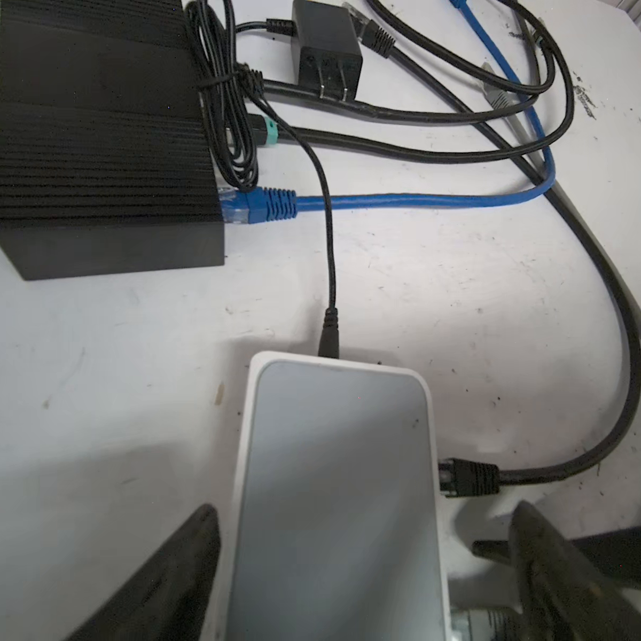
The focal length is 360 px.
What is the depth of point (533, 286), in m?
0.224
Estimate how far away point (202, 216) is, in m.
0.130
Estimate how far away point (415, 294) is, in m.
0.187
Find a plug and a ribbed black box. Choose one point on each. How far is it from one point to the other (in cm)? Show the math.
Plug: at (323, 45), depth ~ 19.3 cm
Ribbed black box: at (103, 177), depth ~ 12.2 cm
Gap across the image ~ 11.3 cm
Depth gap = 19.3 - 12.2 = 7.1 cm
Distance = sqrt(gap across the image**2 + depth gap**2) = sqrt(11.3**2 + 7.1**2) = 13.3 cm
